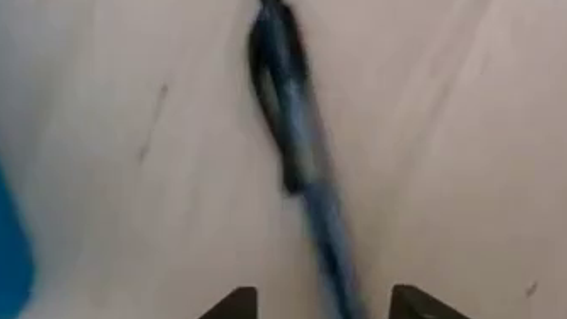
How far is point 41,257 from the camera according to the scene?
14.2cm

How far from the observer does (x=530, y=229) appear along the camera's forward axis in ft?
0.42

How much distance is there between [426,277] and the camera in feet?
0.43

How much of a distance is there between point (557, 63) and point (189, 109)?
89 millimetres

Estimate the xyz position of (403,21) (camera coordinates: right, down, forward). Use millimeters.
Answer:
(29, -33, 138)

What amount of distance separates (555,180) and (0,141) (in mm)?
140

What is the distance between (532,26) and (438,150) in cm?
3.6

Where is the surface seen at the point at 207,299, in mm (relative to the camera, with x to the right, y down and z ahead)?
(-19, 36, 136)

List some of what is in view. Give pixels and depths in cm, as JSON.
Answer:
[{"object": "loose pen", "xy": [308, 175], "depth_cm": 13.5}]

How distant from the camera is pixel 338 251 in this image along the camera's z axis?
0.434ft

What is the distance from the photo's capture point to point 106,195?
0.466 feet

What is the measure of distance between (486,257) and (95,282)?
0.10 metres

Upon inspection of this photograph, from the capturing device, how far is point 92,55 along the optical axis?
146 mm

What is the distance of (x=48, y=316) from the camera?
0.461ft

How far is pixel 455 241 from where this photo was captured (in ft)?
0.43
